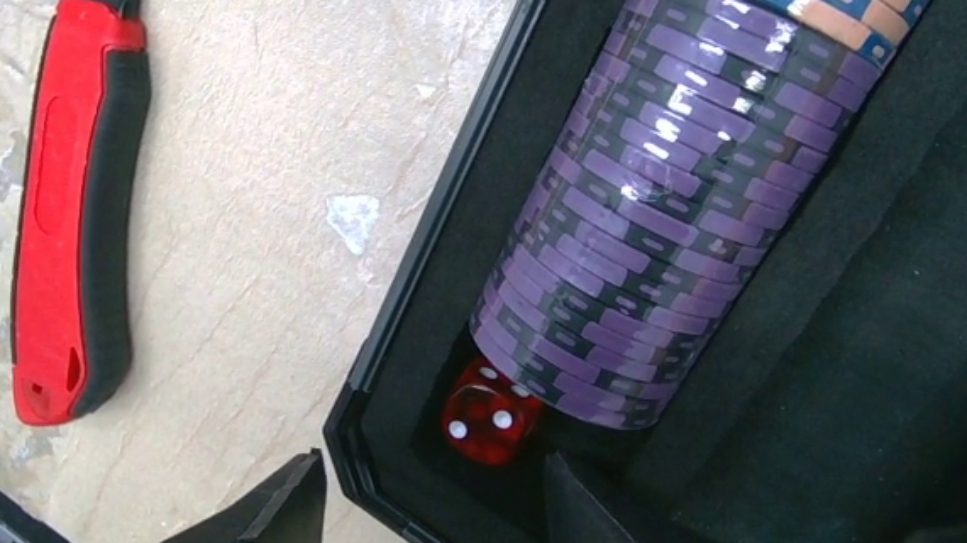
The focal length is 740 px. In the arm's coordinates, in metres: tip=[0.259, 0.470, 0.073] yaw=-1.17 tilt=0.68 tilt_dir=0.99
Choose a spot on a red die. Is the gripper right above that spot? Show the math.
Red die: at (490, 408)
Spot straight below the gripper: (458, 440)
Gap right in the image ≈ 0.007 m
Gap up in the image ≈ 0.008 m
Image right, in the arm's axes = (cos(yaw), sin(yaw)) = (cos(-1.17), sin(-1.17)) = (0.390, -0.921)
Image up, in the arm's axes = (-sin(yaw), cos(yaw)) = (0.921, 0.390)
Move = gap right × image right + gap up × image up = 0.007 × (0.390, -0.921) + 0.008 × (0.921, 0.390) = (0.010, -0.003) m
Goal = tip + move = (0.259, 0.470) + (0.010, -0.003) = (0.269, 0.467) m
Distance to move = √(0.010² + (-0.003)²) = 0.010 m
Lined up (within 0.02 m)? 0.010 < 0.02, so yes
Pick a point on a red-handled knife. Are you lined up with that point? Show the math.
Red-handled knife: at (92, 93)
Spot straight below the gripper: (458, 440)
Gap right in the image ≈ -0.127 m
Gap up in the image ≈ 0.078 m
Image right, in the arm's axes = (cos(yaw), sin(yaw)) = (cos(-1.17), sin(-1.17)) = (0.390, -0.921)
Image up, in the arm's axes = (-sin(yaw), cos(yaw)) = (0.921, 0.390)
Move = gap right × image right + gap up × image up = -0.127 × (0.390, -0.921) + 0.078 × (0.921, 0.390) = (0.022, 0.147) m
Goal = tip + move = (0.259, 0.470) + (0.022, 0.147) = (0.281, 0.617) m
Distance to move = √(0.022² + 0.147²) = 0.149 m
Lined up (within 0.02 m)? 0.149 ≥ 0.02, so no
